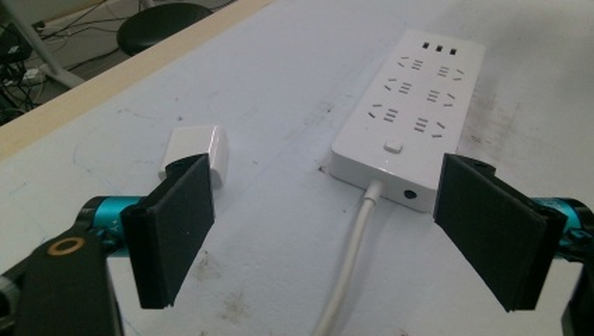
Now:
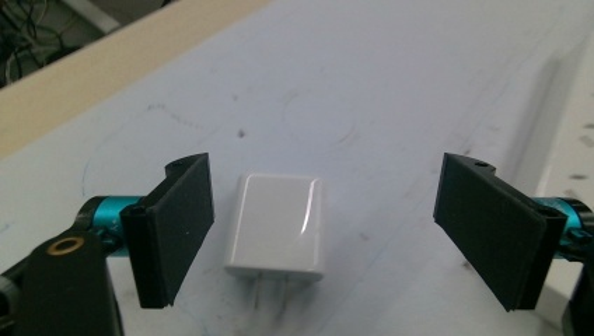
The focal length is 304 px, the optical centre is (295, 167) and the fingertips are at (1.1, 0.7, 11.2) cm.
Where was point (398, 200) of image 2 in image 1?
[280, 141]
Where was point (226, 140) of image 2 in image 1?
[169, 123]
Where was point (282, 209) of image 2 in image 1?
[197, 145]
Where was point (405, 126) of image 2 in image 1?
[289, 102]
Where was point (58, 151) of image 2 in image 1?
[57, 142]
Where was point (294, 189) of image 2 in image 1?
[204, 132]
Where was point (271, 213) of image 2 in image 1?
[189, 148]
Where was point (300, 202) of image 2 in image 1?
[209, 141]
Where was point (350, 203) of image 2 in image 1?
[248, 146]
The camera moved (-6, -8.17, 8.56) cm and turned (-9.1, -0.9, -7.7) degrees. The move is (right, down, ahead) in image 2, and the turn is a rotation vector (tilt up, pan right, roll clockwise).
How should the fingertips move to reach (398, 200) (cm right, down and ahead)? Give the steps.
In image 1: (280, 141)
Lens distortion: small
Without the rotation = (280, 141) rotated by (9.1, 0.9, 7.7) degrees = (291, 90)
Shift in y = 90 - 200 = -110 px
Pixels from centre = 90 - 167 = -77 px
Depth = (focal length * move down - pixels from centre * move ahead) / shift = (304 * (-8.17) - (-77) * 8.56) / (-110) = (-2483.68 - (-659.12)) / (-110) = -1824.56 / (-110) = 16.6 cm
Right of the camera = (x - centre x) * depth / focal length = (398 - 295) * 16.6 / 304 = 5.6 cm
Down from the camera = (y - centre y) * depth / focal length = (200 - 167) * 16.6 / 304 = 1.8 cm
From the fingertips = (right, down, depth) - fingertips = (5.6, 1.8, 16.6) - (1.1, 0.7, 11.2) = (4.5, 1.1, 5.4) cm
Between the fingers? no
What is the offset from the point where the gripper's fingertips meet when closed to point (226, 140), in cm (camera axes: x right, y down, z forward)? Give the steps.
In image 1: (169, 123)
Lens distortion: small
Without the rotation = (169, 123) rotated by (9.1, 0.9, 7.7) degrees = (180, 56)
Shift in y = 56 - 140 = -84 px
Pixels from centre = 56 - 167 = -111 px
Depth = (focal length * move down - pixels from centre * move ahead) / shift = (304 * (-8.17) - (-111) * 8.56) / (-84) = (-2483.68 - (-950.16)) / (-84) = -1533.52 / (-84) = 18.3 cm
Right of the camera = (x - centre x) * depth / focal length = (226 - 295) * 18.3 / 304 = -4.2 cm
Down from the camera = (y - centre y) * depth / focal length = (140 - 167) * 18.3 / 304 = -1.6 cm
From the fingertips = (right, down, depth) - fingertips = (-4.2, -1.6, 18.3) - (1.1, 0.7, 11.2) = (-5.3, -2.3, 7.1) cm
Between the fingers? no
